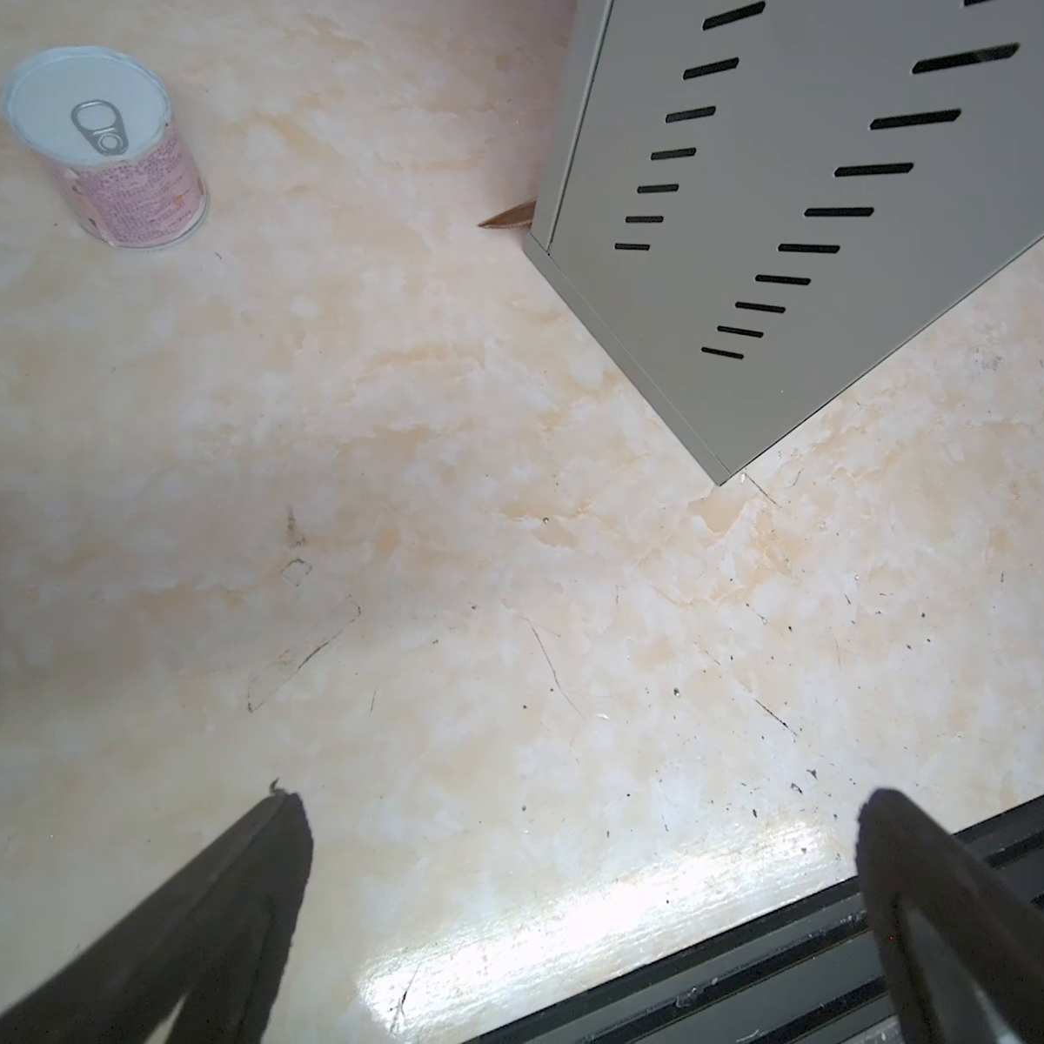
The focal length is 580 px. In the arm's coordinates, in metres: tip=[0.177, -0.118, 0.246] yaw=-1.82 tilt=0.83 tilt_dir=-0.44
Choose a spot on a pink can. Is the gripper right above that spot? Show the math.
Pink can: at (90, 110)
Where the gripper would land: (482, 757)
Error right in the image ≈ -0.222 m
Error up in the image ≈ 0.298 m
Image right, in the arm's axes = (cos(yaw), sin(yaw)) = (cos(-1.82), sin(-1.82)) = (-0.247, -0.969)
Image up, in the arm's axes = (-sin(yaw), cos(yaw)) = (0.969, -0.247)
Move = error right * image right + error up * image up = -0.222 * (-0.247, -0.969) + 0.298 * (0.969, -0.247) = (0.344, 0.142) m
New position = tip + move = (0.177, -0.118) + (0.344, 0.142) = (0.521, 0.024) m
Distance to move = sqrt(0.344^2 + 0.142^2) = 0.372 m
Lined up (within 0.02 m)? 0.372 >= 0.02, so no
